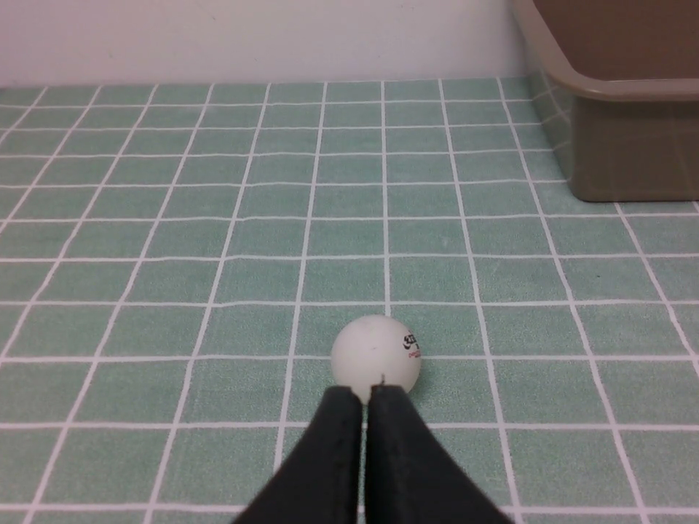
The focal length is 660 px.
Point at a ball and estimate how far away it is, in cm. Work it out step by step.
Pixel: (377, 350)
Edges: (332, 370), (418, 344)
Apparent size = sqrt((418 - 332)**2 + (370 - 344)**2) = 90 px
Real size ~ 3.8 cm
Depth = focal length * real size / apparent size = 660 * 3.8 / 90 = 27.9 cm
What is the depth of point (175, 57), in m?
0.530
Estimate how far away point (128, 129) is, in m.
0.484
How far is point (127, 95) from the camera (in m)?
0.527
